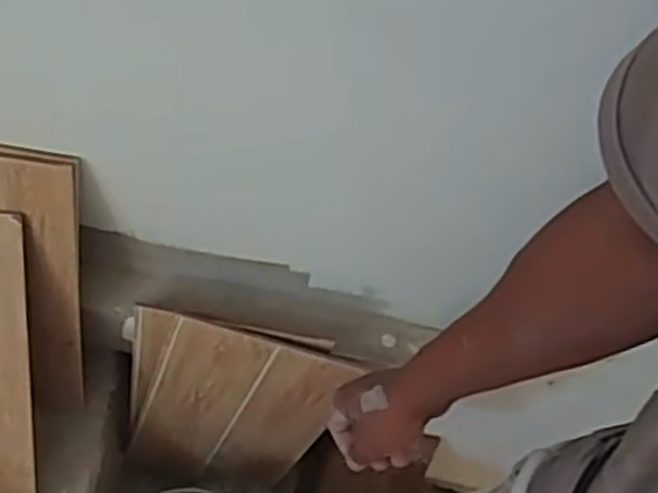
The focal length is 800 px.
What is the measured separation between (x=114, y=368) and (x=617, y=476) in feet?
2.082

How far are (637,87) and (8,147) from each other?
0.454 meters

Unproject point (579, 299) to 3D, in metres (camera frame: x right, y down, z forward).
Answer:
(0.144, 0.035, 0.535)

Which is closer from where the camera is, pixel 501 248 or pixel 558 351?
pixel 558 351

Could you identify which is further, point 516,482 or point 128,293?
point 128,293

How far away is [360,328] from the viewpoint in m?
0.876

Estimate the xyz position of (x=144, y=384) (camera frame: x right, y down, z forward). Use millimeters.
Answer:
(-218, 164, 922)

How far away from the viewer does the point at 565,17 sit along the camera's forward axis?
0.629m

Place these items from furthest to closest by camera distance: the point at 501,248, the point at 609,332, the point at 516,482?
1. the point at 501,248
2. the point at 516,482
3. the point at 609,332

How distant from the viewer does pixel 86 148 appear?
645 mm

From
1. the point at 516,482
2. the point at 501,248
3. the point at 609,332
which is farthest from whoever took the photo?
the point at 501,248

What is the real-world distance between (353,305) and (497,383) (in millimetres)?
245

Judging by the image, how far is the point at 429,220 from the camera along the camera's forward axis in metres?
0.770

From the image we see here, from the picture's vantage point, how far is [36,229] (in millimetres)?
698

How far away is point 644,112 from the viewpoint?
1.403 ft

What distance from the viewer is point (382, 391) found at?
27.33 inches

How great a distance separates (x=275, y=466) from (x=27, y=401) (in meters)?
0.373

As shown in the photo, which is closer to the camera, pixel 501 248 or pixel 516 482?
pixel 516 482

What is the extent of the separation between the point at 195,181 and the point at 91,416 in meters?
0.401

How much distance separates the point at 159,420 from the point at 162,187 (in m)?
0.395

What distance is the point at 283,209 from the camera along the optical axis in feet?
2.438

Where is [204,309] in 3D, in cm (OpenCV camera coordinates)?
(-13.6, 6.8, 86.0)

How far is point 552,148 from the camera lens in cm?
72.1
